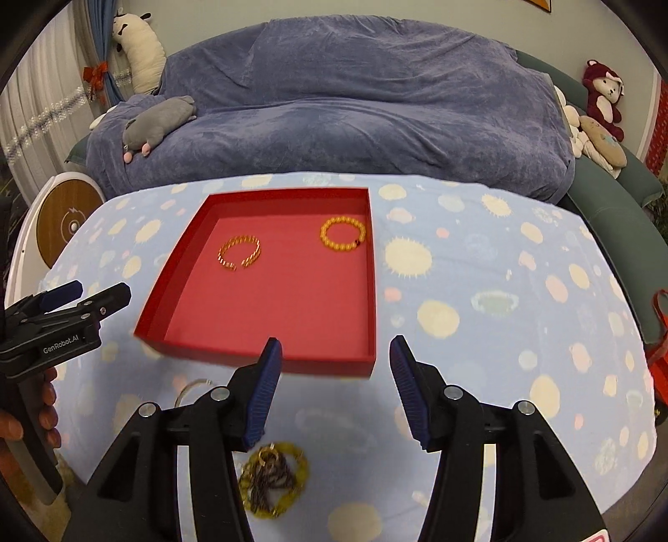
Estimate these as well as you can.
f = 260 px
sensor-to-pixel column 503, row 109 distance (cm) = 78
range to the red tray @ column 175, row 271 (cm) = 28
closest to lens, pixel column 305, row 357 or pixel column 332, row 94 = pixel column 305, row 357
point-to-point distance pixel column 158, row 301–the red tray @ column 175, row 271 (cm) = 5
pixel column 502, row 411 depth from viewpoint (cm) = 7
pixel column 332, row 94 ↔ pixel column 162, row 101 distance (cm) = 103
